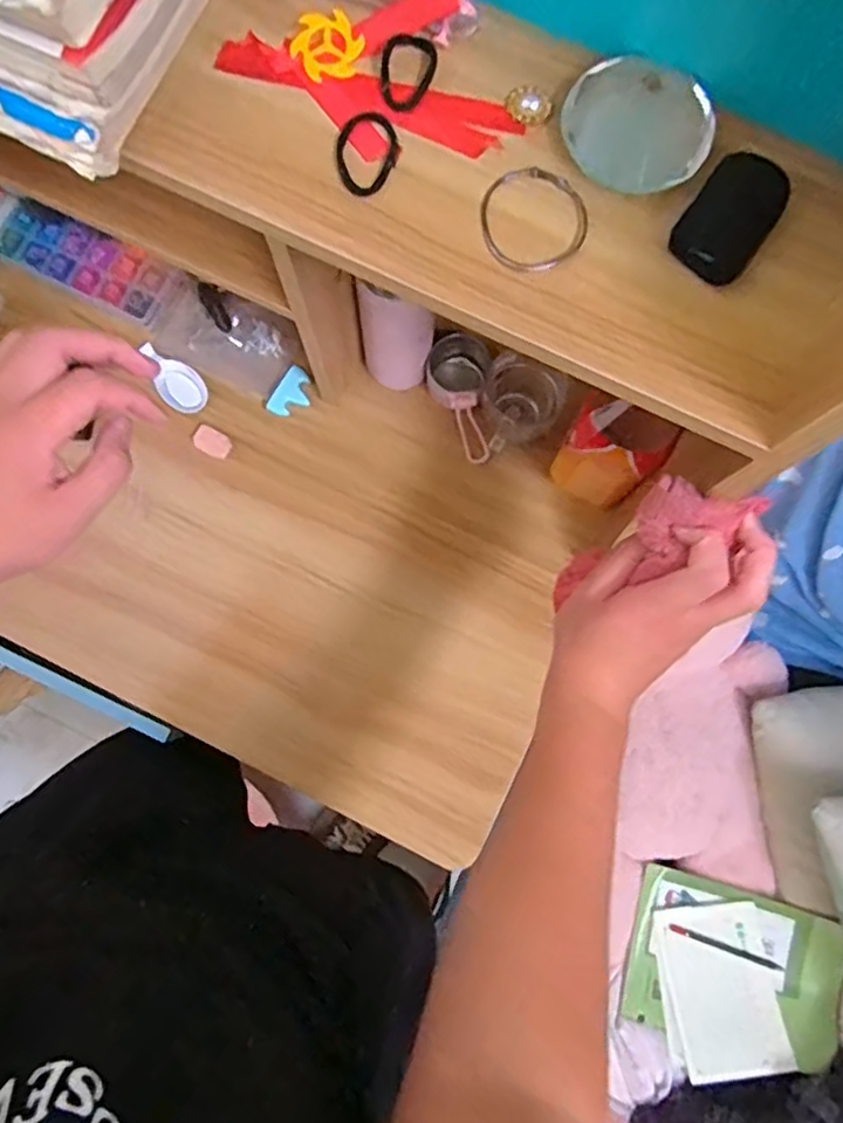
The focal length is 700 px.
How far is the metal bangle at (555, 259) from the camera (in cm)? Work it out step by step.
Opposite edges: (479, 220), (588, 220)
Real span ≈ 5.8 cm
Span in the image = 588 - 479 = 109 px
Distance from the camera = focal length * real span / span in the image = 700 * 5.8 / 109 = 37.2 cm
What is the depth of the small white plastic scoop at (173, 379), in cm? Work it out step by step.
Opposite edges: (140, 347), (203, 409)
Real span ≈ 9.4 cm
Span in the image = sqrt((203 - 140)^2 + (409 - 347)^2) = 88 px
Distance from the camera = focal length * real span / span in the image = 700 * 9.4 / 88 = 74.8 cm
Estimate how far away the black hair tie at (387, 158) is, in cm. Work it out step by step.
Opposite edges: (367, 111), (367, 198)
Real span ≈ 4.7 cm
Span in the image = 198 - 111 = 87 px
Distance from the camera = focal length * real span / span in the image = 700 * 4.7 / 87 = 37.8 cm
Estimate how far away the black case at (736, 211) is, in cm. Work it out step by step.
Opposite edges: (772, 161), (693, 274)
Real span ≈ 7.1 cm
Span in the image = sqrt((772 - 693)^2 + (274 - 161)^2) = 138 px
Distance from the camera = focal length * real span / span in the image = 700 * 7.1 / 138 = 36.0 cm
